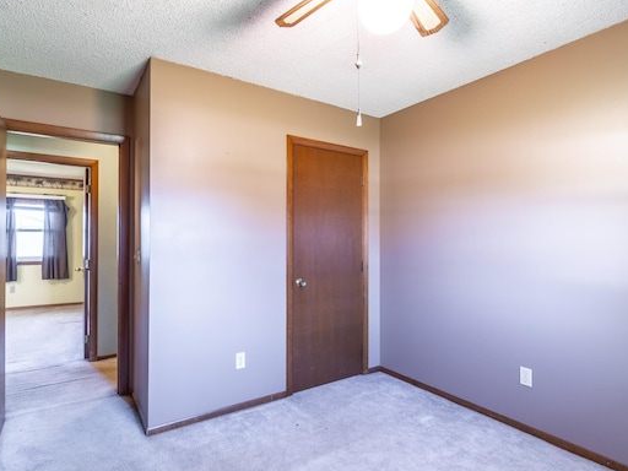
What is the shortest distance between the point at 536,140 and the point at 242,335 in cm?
242

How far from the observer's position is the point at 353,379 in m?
3.32

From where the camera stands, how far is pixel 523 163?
250 cm

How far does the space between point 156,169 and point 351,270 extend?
188cm

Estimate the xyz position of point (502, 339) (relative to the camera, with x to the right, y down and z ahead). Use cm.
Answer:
(130, 72, 260)

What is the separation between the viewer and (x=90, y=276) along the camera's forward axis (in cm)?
376

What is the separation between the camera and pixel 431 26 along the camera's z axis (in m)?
1.57

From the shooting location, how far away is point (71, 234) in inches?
264

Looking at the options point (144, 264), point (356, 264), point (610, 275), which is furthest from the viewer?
point (356, 264)

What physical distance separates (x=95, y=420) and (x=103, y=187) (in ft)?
8.00

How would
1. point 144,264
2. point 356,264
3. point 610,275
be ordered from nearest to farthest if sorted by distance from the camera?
point 610,275, point 144,264, point 356,264

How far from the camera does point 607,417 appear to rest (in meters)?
2.11

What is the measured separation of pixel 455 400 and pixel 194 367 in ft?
6.52

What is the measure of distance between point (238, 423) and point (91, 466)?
0.88 meters

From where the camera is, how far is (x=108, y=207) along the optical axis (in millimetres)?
3944

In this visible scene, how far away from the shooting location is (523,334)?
2485 millimetres

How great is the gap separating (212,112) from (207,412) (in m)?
2.13

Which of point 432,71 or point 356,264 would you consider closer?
point 432,71

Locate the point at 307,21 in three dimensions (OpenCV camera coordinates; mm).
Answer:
(-40, -1156, 1962)

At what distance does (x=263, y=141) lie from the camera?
284cm

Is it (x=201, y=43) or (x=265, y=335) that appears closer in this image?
(x=201, y=43)

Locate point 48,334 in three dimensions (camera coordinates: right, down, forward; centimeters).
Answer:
(-354, 131, 475)
